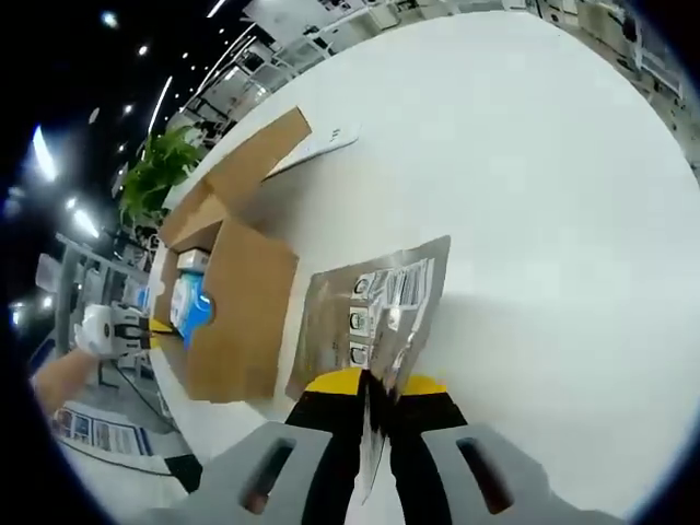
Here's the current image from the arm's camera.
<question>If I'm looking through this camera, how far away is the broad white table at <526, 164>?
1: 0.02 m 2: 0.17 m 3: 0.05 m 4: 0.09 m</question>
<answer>2</answer>
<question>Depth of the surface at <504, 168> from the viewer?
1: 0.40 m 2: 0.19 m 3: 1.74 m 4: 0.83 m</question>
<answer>2</answer>
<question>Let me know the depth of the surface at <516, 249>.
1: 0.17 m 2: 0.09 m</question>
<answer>1</answer>
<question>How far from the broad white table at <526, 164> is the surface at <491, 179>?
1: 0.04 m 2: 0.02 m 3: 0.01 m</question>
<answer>1</answer>
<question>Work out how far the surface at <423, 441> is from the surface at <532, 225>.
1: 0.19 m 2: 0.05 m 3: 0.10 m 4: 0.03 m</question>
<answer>1</answer>
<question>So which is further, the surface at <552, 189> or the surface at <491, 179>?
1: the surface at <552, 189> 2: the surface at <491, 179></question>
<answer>2</answer>
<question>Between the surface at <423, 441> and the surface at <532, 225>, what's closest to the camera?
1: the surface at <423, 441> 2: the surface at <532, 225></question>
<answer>1</answer>
